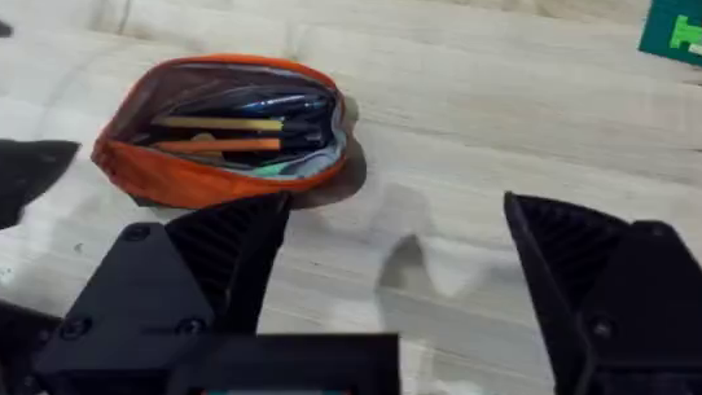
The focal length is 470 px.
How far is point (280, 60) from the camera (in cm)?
37.7
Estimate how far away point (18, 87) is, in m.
0.51
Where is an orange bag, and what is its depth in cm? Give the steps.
Location: (178, 181)
Edges: (94, 144), (344, 114)
Apparent size = √((344 - 94)² + (144 - 114)²) = 252 px
Physical size ≈ 20.2 cm
Distance from the camera = focal length × physical size / apparent size = 470 × 20.2 / 252 = 37.7 cm
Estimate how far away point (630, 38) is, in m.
0.44
